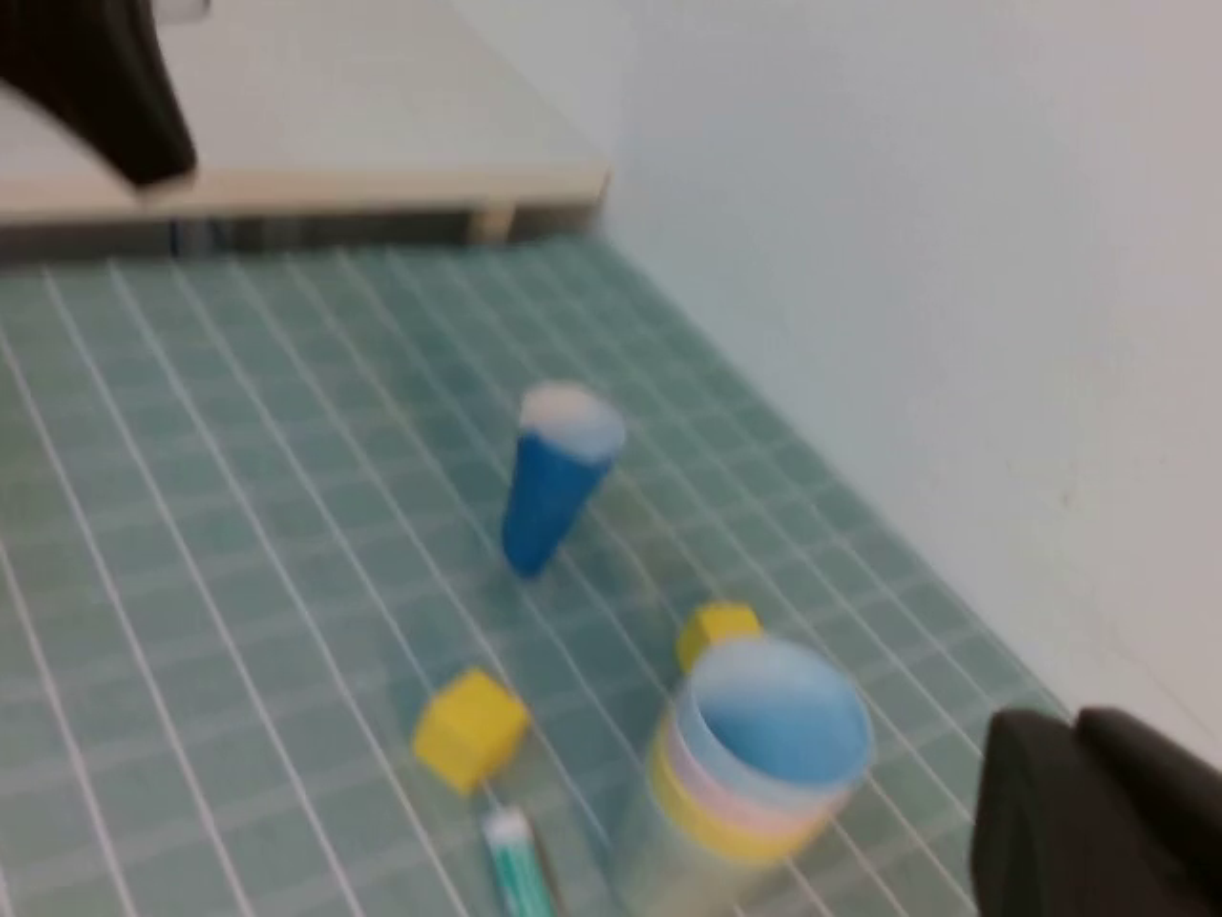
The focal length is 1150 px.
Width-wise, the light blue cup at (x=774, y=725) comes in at 7.5 cm.
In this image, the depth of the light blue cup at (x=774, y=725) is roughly 49.4 cm.
